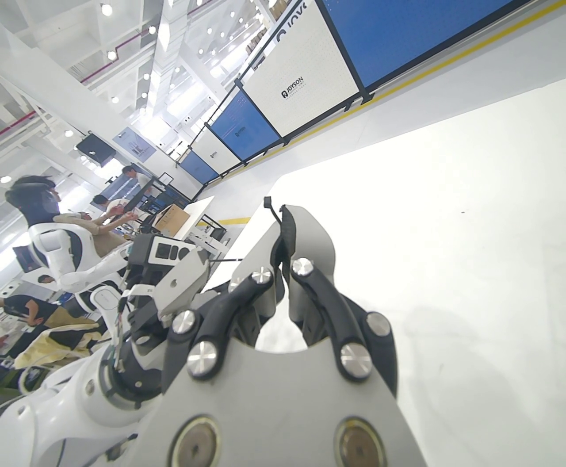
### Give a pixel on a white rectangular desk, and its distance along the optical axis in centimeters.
(x=441, y=212), 26.8 centimeters

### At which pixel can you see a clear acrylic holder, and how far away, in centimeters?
No clear acrylic holder in view.

